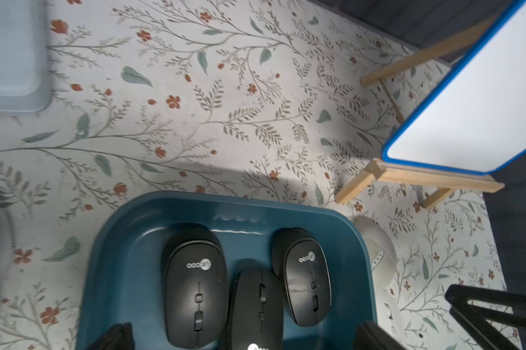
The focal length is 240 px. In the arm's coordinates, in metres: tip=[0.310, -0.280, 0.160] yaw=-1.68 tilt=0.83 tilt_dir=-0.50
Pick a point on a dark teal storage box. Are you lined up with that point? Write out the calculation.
Dark teal storage box: at (108, 246)
Going straight down, the gripper lands at: (188, 303)
Gap right in the picture: about -0.063 m
Gap up in the picture: about 0.041 m
Picture right, in the arm's axes = (cos(yaw), sin(yaw)) = (cos(-1.68), sin(-1.68)) = (-0.109, -0.994)
Picture up, in the arm's axes = (-sin(yaw), cos(yaw)) = (0.994, -0.109)
Move = gap right * picture right + gap up * picture up = -0.063 * (-0.109, -0.994) + 0.041 * (0.994, -0.109) = (0.048, 0.058) m
Goal = tip + move = (0.310, -0.280) + (0.048, 0.058) = (0.358, -0.222) m
Distance to move = sqrt(0.048^2 + 0.058^2) = 0.075 m
Lined up (within 0.02 m)? 0.075 >= 0.02, so no
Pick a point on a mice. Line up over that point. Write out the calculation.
Mice: at (195, 293)
Going straight down, the gripper lands at: (188, 303)
Gap right in the picture: about 0.006 m
Gap up in the picture: about 0.008 m
Picture right, in the arm's axes = (cos(yaw), sin(yaw)) = (cos(-1.68), sin(-1.68)) = (-0.109, -0.994)
Picture up, in the arm's axes = (-sin(yaw), cos(yaw)) = (0.994, -0.109)
Move = gap right * picture right + gap up * picture up = 0.006 * (-0.109, -0.994) + 0.008 * (0.994, -0.109) = (0.007, -0.007) m
Goal = tip + move = (0.310, -0.280) + (0.007, -0.007) = (0.317, -0.287) m
Distance to move = sqrt(0.007^2 + (-0.007)^2) = 0.010 m
Lined up already (within 0.02 m)? 0.010 < 0.02, so yes
